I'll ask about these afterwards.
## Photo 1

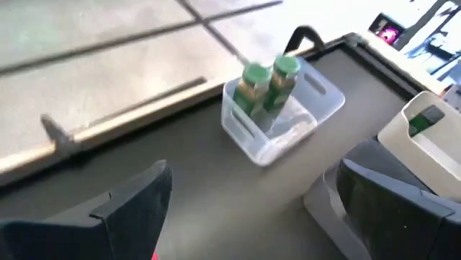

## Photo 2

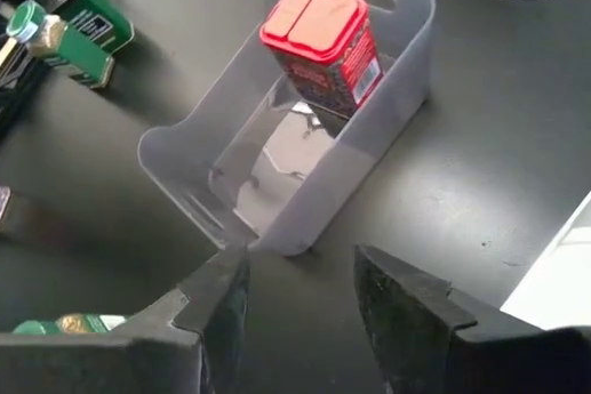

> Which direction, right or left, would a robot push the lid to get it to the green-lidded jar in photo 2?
left
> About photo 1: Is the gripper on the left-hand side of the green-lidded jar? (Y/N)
Y
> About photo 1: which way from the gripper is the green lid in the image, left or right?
right
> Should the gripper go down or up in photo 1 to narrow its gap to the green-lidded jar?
up
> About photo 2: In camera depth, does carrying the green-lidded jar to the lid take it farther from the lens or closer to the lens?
closer
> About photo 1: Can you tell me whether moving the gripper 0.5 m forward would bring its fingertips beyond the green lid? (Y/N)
Y
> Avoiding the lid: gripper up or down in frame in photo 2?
down
